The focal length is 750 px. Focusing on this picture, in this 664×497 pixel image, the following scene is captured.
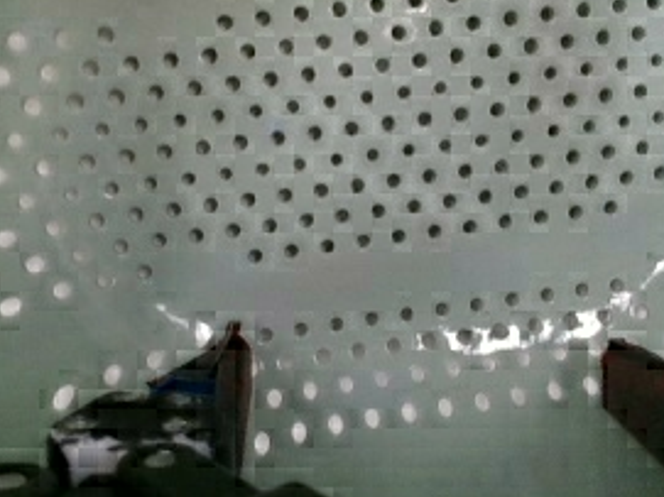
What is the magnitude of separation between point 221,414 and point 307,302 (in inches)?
2.11

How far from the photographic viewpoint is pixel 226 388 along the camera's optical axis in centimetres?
13.1

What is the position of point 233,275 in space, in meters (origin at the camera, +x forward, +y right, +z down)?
(0.170, -0.022, 0.006)

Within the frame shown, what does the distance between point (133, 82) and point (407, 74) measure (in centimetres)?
6.1

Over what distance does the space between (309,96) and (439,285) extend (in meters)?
0.05

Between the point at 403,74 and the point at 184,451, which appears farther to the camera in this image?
the point at 403,74

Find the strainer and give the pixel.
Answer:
(334, 170)

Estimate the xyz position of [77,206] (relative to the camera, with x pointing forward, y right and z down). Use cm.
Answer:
(16.6, -5.7, -0.9)

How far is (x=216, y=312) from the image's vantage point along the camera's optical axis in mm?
170

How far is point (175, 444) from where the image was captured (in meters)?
0.11

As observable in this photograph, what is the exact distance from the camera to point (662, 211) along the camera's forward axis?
176 mm

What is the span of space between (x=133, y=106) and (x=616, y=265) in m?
0.11

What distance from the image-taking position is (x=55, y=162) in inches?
6.50

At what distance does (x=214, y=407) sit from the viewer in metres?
0.12

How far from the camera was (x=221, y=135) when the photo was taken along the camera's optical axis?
0.549 feet

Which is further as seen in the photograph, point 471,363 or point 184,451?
point 471,363

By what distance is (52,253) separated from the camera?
0.545 feet
